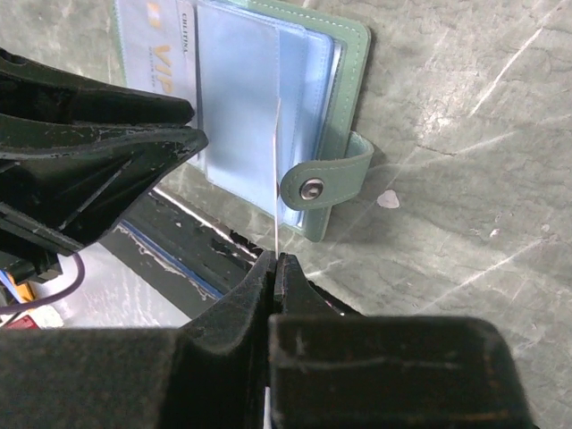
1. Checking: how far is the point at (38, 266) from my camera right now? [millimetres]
Estimated at 169 millimetres.
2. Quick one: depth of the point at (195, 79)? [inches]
7.8 inches.
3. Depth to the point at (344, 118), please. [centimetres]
Depth: 15.8 centimetres.
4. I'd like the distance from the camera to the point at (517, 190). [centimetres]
Depth: 13.3 centimetres.
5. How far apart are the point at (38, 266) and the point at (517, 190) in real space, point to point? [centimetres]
Roughly 19.4 centimetres in a straight line.
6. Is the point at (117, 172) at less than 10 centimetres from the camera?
no
